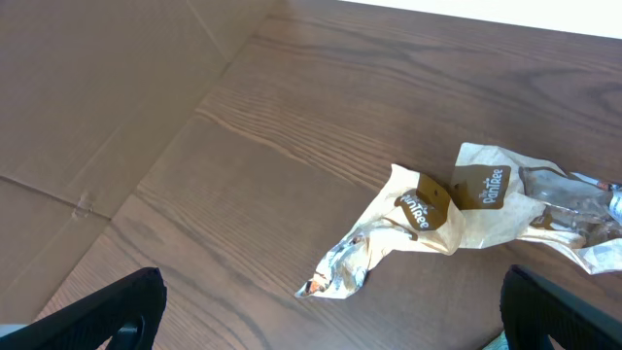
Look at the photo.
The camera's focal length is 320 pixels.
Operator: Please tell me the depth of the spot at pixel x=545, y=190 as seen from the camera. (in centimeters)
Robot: approx. 36.5 centimeters
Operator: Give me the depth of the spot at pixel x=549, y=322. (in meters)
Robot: approx. 0.071 meters
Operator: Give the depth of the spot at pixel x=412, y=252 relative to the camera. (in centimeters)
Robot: approx. 39.5 centimeters
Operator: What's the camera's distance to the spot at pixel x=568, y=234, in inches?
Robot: approx. 13.3 inches
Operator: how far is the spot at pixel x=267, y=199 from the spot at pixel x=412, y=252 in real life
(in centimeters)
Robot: approx. 22.5 centimeters
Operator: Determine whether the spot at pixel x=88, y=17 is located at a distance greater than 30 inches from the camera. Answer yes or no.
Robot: no
